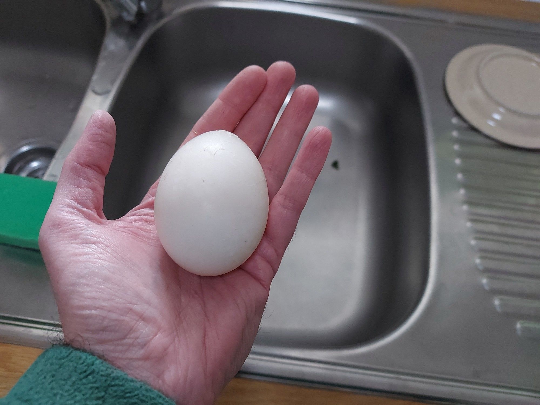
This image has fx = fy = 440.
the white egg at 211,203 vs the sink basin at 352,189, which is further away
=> The sink basin.
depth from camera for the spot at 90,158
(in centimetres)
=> 27 cm.
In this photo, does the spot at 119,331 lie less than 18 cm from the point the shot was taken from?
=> Nope.
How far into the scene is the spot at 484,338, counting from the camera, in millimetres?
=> 291 mm.
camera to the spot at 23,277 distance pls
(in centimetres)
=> 29 cm.
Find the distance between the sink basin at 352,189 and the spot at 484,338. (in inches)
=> 7 in.
